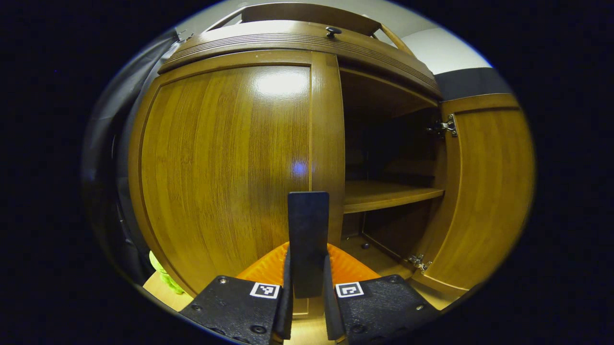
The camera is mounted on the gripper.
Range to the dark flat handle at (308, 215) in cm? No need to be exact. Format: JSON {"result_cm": 10}
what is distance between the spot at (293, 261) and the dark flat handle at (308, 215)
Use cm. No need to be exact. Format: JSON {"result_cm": 5}
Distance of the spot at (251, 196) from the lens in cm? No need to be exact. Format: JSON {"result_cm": 13}
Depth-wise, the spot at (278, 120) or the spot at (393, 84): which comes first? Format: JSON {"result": "spot at (278, 120)"}
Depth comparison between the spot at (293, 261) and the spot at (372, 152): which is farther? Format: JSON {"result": "spot at (372, 152)"}
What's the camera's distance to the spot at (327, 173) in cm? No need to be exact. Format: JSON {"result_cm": 13}
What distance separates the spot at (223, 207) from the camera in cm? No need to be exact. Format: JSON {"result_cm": 13}
